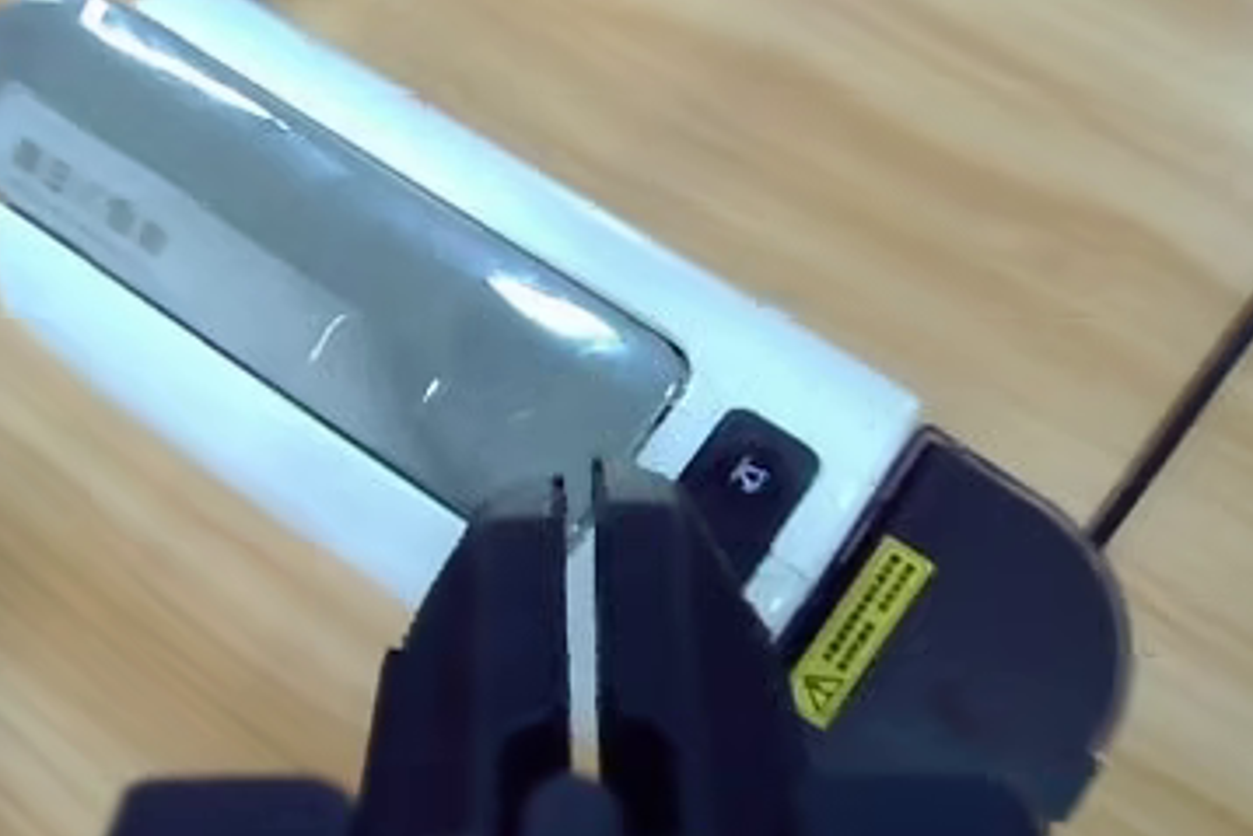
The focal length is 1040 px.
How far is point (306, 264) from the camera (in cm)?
20.5
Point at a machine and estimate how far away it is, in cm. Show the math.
Pixel: (334, 341)
Edge pixels: (418, 596), (636, 229)
Size in pixels = sqrt((636 - 418)**2 + (596 - 229)**2) = 427 px
True size ~ 8.8 cm
Depth = focal length * true size / size in pixels = 1040 * 8.8 / 427 = 21.4 cm
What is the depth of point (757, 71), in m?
0.430
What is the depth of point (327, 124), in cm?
21.7
